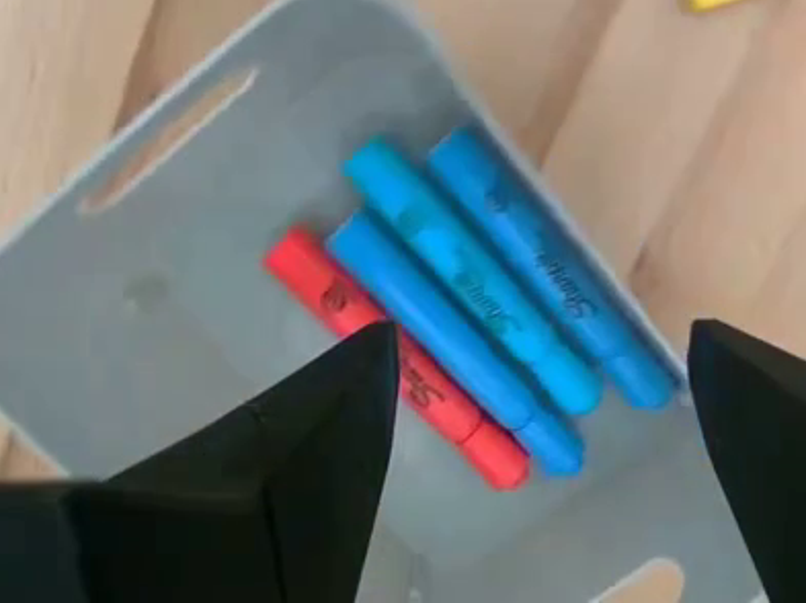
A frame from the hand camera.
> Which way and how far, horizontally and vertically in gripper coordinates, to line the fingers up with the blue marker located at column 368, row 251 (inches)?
Left 2.0 in, down 0.9 in.
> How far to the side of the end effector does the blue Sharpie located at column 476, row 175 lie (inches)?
Left 0.6 in.
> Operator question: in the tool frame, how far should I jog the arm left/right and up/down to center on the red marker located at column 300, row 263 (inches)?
Left 2.9 in, down 1.1 in.
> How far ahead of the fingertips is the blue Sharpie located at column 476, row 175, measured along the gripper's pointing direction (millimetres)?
107 mm.
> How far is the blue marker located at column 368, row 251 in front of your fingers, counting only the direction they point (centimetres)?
10.7 cm.
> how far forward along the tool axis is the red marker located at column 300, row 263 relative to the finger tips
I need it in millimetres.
107 mm.
